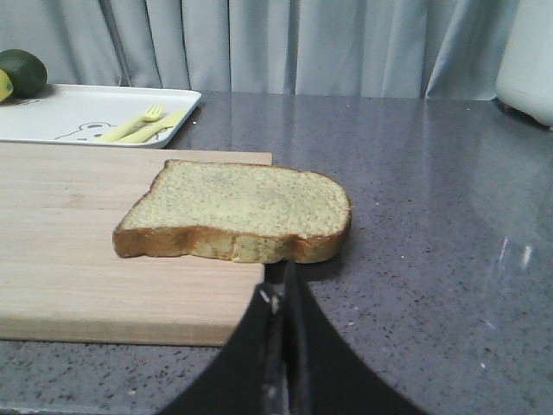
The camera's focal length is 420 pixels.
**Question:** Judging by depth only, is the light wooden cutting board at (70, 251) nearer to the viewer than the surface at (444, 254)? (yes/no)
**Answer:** Yes

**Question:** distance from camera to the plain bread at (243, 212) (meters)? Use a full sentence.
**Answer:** The plain bread at (243, 212) has a depth from the camera of 0.275 meters.

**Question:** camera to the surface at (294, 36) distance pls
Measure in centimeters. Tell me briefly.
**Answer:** The depth of the surface at (294, 36) is 71.6 centimeters.

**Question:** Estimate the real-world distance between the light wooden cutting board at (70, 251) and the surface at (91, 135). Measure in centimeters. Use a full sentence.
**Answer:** A string stretched from the light wooden cutting board at (70, 251) to the surface at (91, 135) would measure 27.2 centimeters.

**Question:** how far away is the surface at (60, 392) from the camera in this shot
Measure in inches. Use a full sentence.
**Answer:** The surface at (60, 392) appears at a camera distance of 7.4 inches.

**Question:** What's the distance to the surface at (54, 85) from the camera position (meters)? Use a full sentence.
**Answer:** The distance between the lens and the surface at (54, 85) is 0.679 meters.

